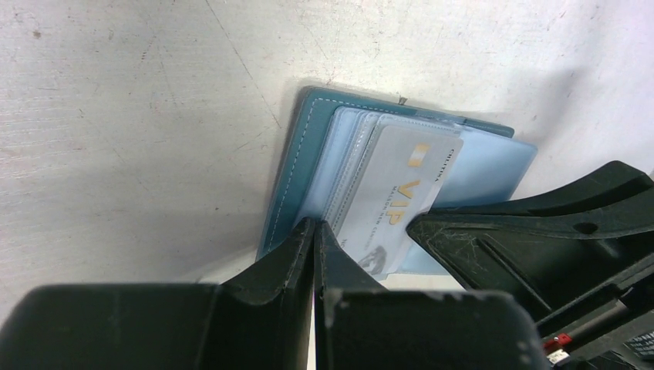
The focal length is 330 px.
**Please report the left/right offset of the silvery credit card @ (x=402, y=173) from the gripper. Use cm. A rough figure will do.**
4 cm right

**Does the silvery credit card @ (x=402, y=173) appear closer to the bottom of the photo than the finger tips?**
no

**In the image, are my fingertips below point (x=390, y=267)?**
no

